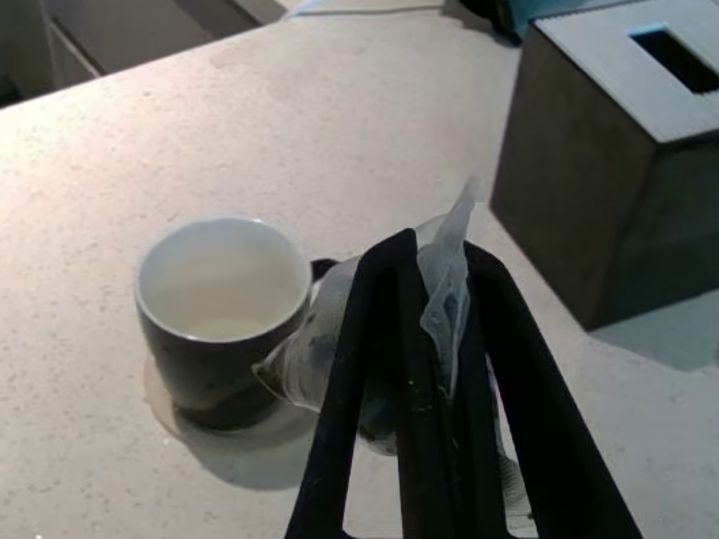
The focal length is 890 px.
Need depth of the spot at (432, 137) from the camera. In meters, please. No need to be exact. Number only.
0.68
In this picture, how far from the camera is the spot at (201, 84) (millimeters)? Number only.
711
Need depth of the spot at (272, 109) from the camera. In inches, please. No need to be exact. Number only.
27
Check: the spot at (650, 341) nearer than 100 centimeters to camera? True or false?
True
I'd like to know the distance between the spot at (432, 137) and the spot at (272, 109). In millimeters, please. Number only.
128
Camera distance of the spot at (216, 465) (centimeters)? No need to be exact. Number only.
48
